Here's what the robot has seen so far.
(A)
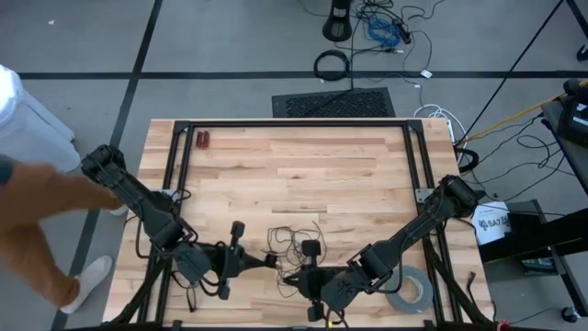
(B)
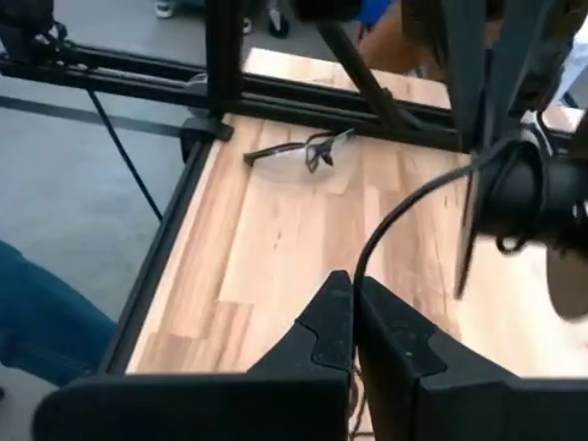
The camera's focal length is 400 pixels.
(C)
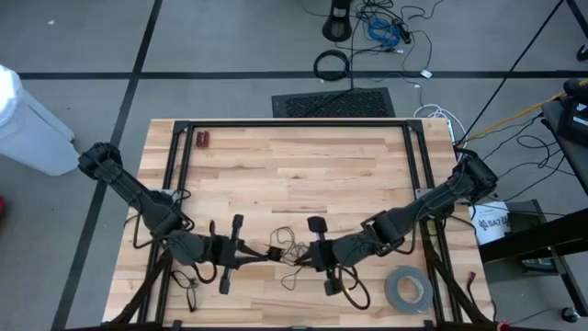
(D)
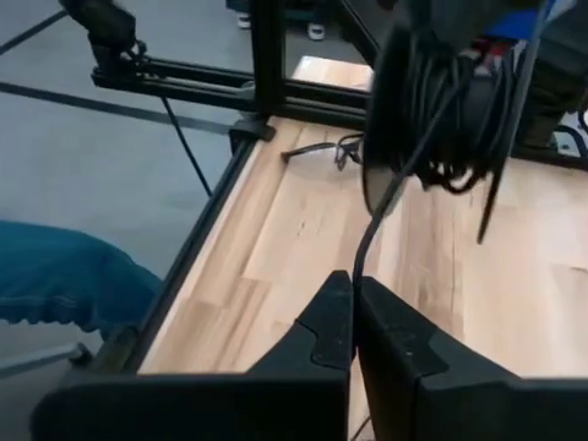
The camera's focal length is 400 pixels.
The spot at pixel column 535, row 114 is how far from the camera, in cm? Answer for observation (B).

49.4cm.

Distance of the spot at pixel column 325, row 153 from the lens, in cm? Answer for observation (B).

Maybe 44.5cm.

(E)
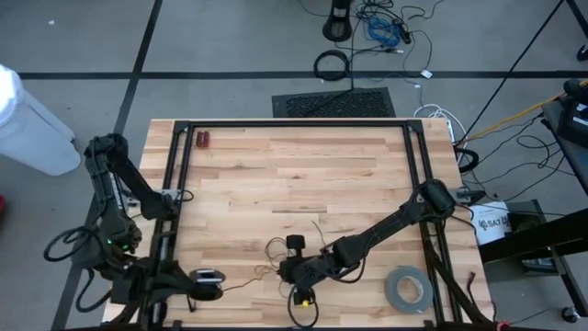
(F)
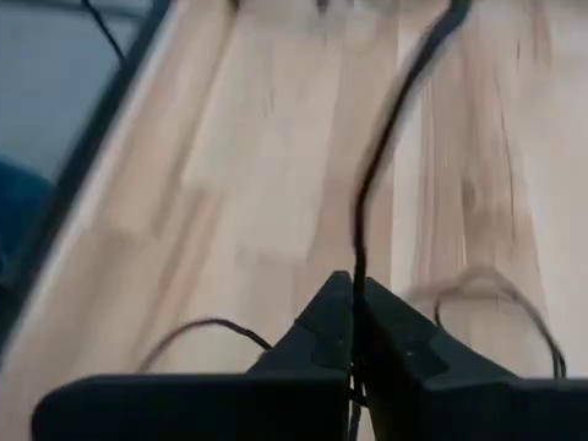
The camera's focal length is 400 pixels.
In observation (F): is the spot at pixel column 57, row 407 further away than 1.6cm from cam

Yes

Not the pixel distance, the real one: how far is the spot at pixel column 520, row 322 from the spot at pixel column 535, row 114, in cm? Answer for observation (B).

My estimate is 28.7cm.

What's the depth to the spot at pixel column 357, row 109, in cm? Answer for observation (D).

That's 56.4cm.

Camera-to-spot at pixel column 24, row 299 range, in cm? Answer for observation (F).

Maybe 20.9cm.

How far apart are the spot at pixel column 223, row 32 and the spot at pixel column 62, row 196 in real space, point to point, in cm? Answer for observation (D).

Roughly 135.1cm.

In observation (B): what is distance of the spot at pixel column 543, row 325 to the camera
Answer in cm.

Approximately 36.3cm.

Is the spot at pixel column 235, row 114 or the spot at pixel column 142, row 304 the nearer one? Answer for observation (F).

The spot at pixel column 142, row 304 sits closer.

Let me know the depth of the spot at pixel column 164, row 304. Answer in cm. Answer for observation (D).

The depth is 38.0cm.

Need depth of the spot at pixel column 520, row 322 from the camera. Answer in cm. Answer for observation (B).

That's 36.2cm.

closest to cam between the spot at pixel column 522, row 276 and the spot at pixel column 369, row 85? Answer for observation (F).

Pretty sure it's the spot at pixel column 522, row 276.

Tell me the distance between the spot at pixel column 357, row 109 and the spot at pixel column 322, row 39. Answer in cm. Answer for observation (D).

The distance is about 192.8cm.

